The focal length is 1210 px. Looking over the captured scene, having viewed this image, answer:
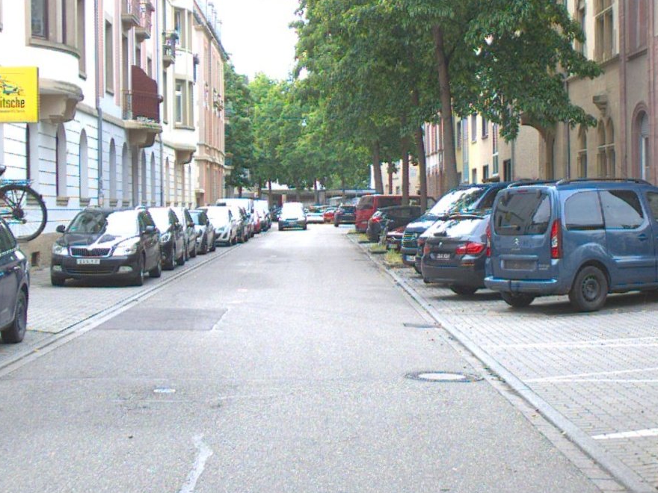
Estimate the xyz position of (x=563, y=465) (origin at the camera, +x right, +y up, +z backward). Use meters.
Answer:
(1.45, -1.29, -7.47)

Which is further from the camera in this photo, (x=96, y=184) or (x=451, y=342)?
(x=96, y=184)

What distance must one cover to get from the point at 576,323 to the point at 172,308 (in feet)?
22.1

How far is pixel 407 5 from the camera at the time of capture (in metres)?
29.4

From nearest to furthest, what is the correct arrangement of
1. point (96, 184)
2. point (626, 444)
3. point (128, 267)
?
1. point (626, 444)
2. point (128, 267)
3. point (96, 184)

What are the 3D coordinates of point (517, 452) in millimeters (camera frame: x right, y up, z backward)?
(1221, -1270, -7834)

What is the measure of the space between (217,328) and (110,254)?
23.3 ft

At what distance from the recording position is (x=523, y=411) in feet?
31.3

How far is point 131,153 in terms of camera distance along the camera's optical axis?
43496 millimetres

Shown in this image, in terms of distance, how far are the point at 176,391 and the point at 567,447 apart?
3.78 meters

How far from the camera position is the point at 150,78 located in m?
49.7

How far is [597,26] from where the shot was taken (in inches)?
1401

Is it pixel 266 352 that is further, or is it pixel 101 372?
pixel 266 352

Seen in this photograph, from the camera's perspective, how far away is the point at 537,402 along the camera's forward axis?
32.6 feet

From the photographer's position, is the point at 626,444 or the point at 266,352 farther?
the point at 266,352

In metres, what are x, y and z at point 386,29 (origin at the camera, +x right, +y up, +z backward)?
(1.76, 6.32, -36.59)

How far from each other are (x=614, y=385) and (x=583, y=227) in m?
6.83

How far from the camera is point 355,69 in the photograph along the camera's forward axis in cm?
4103

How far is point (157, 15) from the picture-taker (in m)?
51.5

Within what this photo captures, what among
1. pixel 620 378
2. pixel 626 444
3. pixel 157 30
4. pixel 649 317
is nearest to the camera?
pixel 626 444

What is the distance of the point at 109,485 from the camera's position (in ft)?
22.7

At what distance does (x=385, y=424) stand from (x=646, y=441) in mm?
1861

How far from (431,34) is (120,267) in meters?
13.1
